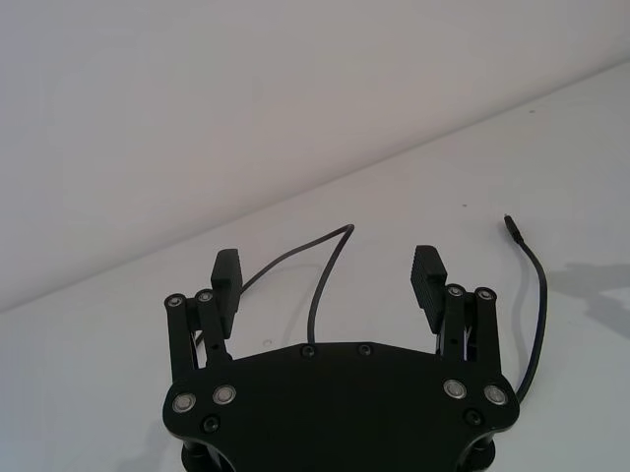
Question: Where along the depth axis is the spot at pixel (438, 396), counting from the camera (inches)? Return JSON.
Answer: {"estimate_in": 3.9}

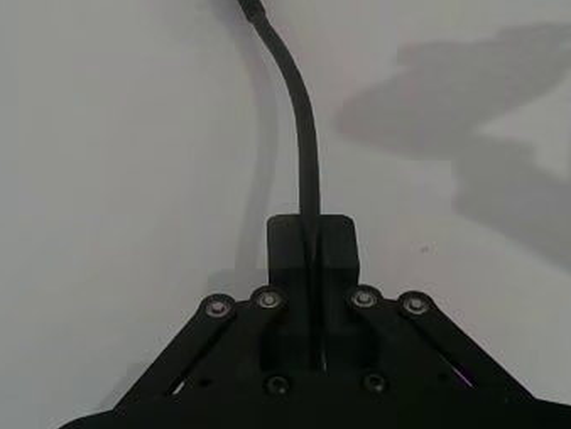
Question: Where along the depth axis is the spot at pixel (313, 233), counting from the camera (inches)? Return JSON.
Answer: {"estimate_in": 6.5}

